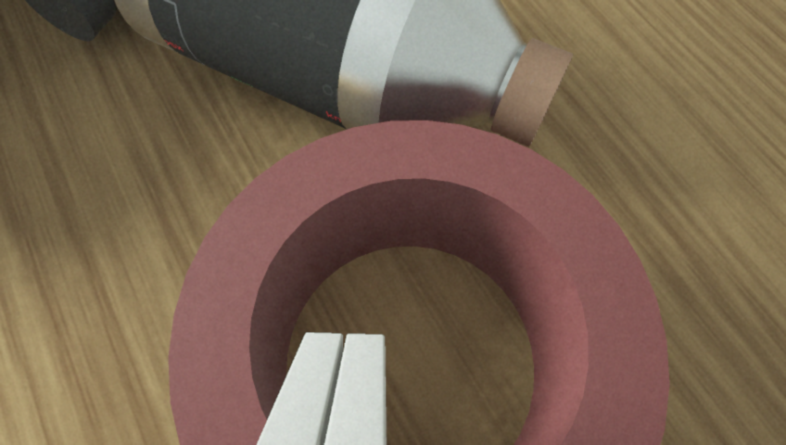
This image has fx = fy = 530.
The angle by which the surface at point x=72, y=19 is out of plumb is 0 degrees.
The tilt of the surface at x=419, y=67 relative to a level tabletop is 59 degrees.
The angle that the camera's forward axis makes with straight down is 24 degrees.
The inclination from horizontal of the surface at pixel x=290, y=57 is 70 degrees.
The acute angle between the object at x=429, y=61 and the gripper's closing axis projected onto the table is 26 degrees.
